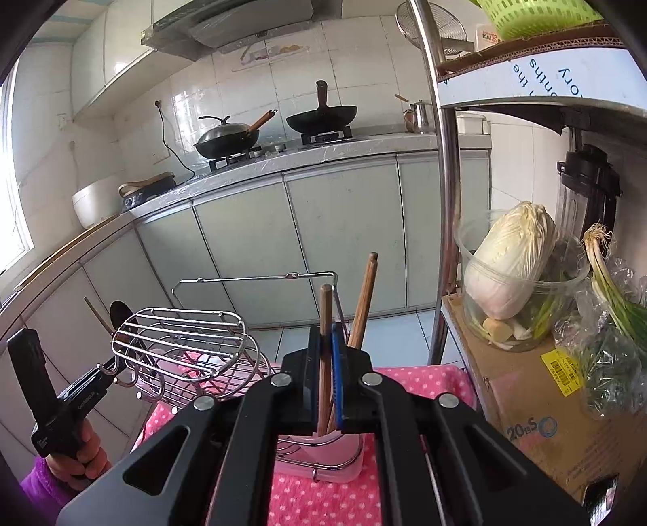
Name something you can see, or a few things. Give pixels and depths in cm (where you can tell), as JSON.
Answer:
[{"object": "steel shelf post", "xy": [445, 202], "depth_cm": 37.6}, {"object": "cabbage tub", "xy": [514, 275], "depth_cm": 26.3}, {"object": "cardboard box", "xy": [538, 409]}]

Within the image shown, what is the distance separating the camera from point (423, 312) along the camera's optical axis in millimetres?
1109

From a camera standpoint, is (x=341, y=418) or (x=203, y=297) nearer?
(x=341, y=418)

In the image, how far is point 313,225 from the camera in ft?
2.957

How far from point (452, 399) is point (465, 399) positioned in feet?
1.046

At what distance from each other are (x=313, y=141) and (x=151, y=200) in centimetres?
75.9

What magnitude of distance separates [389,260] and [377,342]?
35.6 cm

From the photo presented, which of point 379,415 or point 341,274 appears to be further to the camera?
point 341,274

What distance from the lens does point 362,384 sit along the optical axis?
0.079 m

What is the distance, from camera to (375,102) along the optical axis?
1107 millimetres

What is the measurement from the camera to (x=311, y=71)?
1035mm

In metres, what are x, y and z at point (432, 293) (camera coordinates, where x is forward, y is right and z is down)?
(1.031, 0.480, 0.118)

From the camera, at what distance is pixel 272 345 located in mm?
1114

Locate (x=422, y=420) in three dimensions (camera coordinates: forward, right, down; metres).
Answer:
(0.065, 0.032, 0.050)

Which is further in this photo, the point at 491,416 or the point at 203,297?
the point at 203,297

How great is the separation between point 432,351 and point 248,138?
1.066m

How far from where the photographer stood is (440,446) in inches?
2.11

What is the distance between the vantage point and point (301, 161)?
77.4 centimetres
